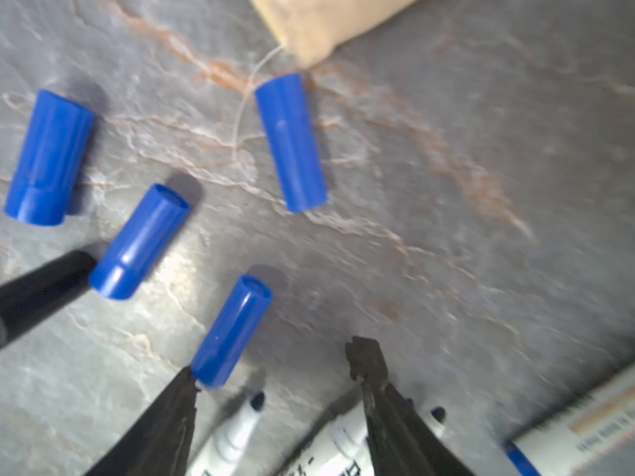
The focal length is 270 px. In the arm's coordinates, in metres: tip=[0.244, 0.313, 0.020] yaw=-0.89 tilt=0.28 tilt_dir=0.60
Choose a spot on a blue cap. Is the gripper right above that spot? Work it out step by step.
Blue cap: pixel (231, 331)
Going straight down, the gripper lands at: (276, 367)
Error right in the picture ≈ -0.015 m
Error up in the picture ≈ 0.021 m
Picture right, in the arm's axes = (cos(yaw), sin(yaw)) = (cos(-0.89), sin(-0.89)) = (0.629, -0.777)
Picture up, in the arm's axes = (-sin(yaw), cos(yaw)) = (0.777, 0.629)
Move = error right · picture right + error up · picture up = -0.015 · (0.629, -0.777) + 0.021 · (0.777, 0.629) = (0.007, 0.025) m
Target = tip + move = (0.244, 0.313) + (0.007, 0.025) = (0.251, 0.338) m
Length of the move = √(0.007² + 0.025²) = 0.026 m
Lined up (within 0.02 m)? 0.026 ≥ 0.02, so no
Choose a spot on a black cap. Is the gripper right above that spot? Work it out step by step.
Black cap: pixel (17, 300)
Going straight down, the gripper lands at: (276, 367)
Error right in the picture ≈ -0.064 m
Error up in the picture ≈ 0.039 m
Picture right, in the arm's axes = (cos(yaw), sin(yaw)) = (cos(-0.89), sin(-0.89)) = (0.629, -0.777)
Picture up, in the arm's axes = (-sin(yaw), cos(yaw)) = (0.777, 0.629)
Move = error right · picture right + error up · picture up = -0.064 · (0.629, -0.777) + 0.039 · (0.777, 0.629) = (-0.010, 0.074) m
Target = tip + move = (0.244, 0.313) + (-0.010, 0.074) = (0.234, 0.387) m
Length of the move = √((-0.010)² + 0.074²) = 0.075 m
Lined up (within 0.02 m)? 0.075 ≥ 0.02, so no
